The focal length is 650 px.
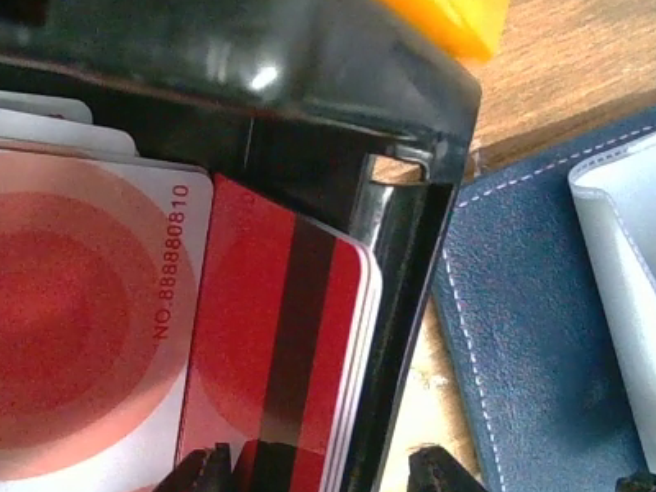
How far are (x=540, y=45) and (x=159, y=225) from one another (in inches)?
3.28

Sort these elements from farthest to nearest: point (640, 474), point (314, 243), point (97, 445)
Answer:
point (640, 474) → point (97, 445) → point (314, 243)

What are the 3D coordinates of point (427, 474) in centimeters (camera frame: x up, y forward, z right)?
(-3.0, 8.5, 1.3)

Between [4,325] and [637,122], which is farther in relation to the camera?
[637,122]

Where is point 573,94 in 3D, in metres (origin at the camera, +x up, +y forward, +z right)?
(0.031, 0.134, 0.051)

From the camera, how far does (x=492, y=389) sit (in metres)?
0.14

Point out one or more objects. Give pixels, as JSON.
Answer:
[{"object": "black bin", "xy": [402, 268]}]

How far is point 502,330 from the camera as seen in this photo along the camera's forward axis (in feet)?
0.46

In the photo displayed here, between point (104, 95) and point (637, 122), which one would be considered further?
point (637, 122)

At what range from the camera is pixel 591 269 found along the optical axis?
142 millimetres

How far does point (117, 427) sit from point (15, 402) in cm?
1.7

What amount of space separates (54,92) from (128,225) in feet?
0.07

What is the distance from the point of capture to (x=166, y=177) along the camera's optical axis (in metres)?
0.10

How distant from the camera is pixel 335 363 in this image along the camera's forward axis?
76 millimetres

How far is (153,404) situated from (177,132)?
4.5cm

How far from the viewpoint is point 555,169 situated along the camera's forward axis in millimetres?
134

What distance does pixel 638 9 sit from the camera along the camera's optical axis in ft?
0.44

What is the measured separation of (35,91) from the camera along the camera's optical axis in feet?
0.30
